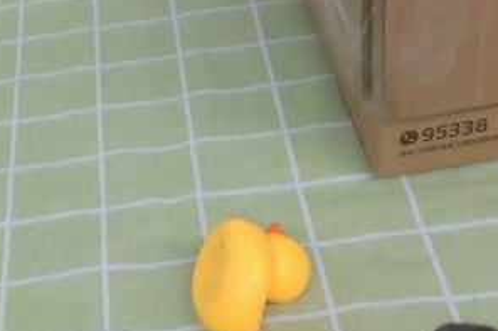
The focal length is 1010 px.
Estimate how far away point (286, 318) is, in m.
0.435
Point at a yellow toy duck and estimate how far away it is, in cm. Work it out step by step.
Pixel: (249, 266)
Edges: (199, 316), (286, 235)
Span in the image = √((286 - 199)² + (316 - 235)²) = 119 px
Actual span ≈ 5.3 cm
Depth = focal length · actual span / span in the image = 1010 · 5.3 / 119 = 45.0 cm
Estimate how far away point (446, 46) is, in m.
0.435
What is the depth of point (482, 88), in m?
0.453
